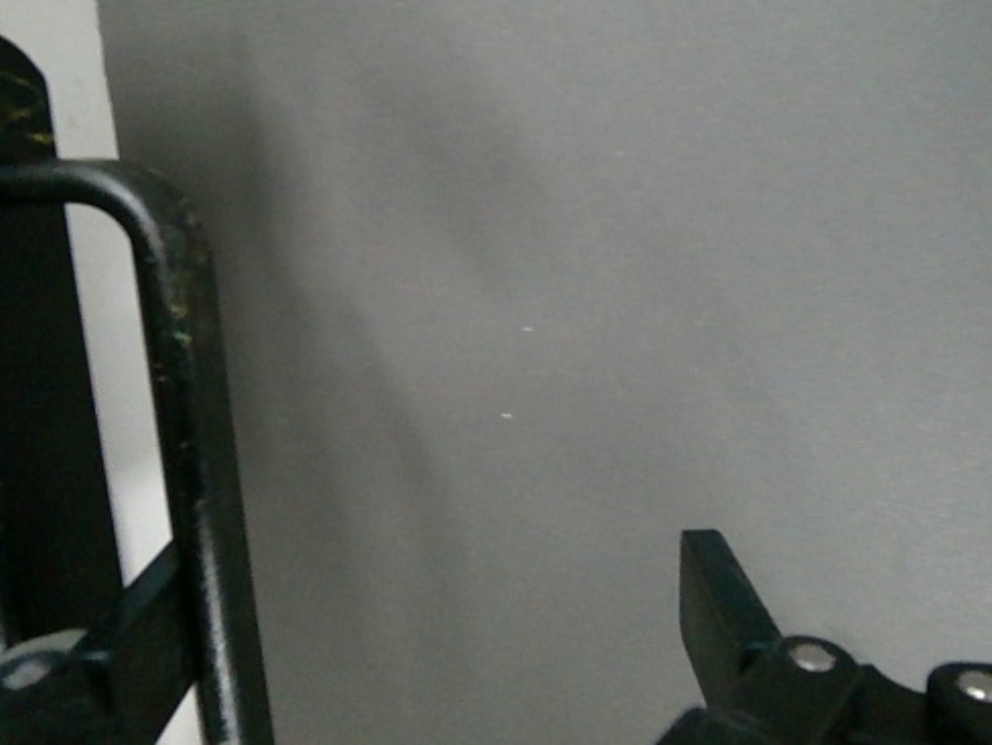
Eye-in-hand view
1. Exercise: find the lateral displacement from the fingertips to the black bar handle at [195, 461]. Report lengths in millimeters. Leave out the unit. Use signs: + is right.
-39
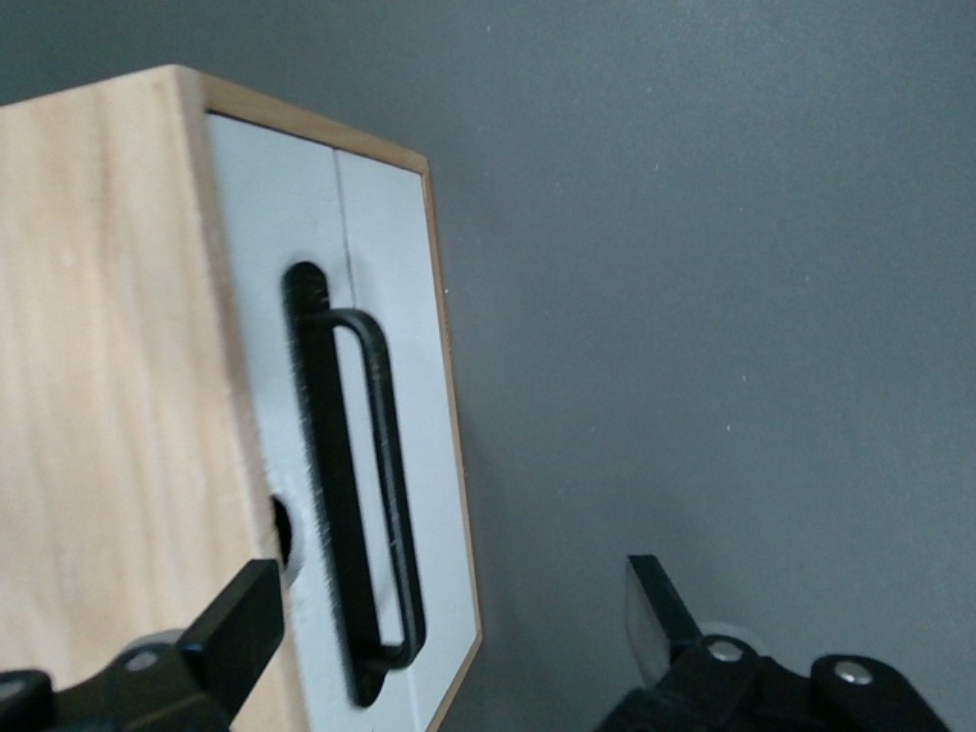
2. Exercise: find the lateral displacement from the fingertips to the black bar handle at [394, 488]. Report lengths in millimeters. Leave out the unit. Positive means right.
-32
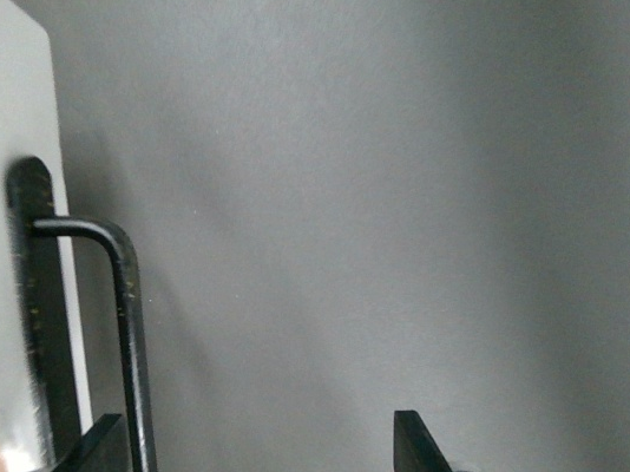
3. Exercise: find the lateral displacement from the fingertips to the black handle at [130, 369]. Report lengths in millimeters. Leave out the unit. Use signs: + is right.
-52
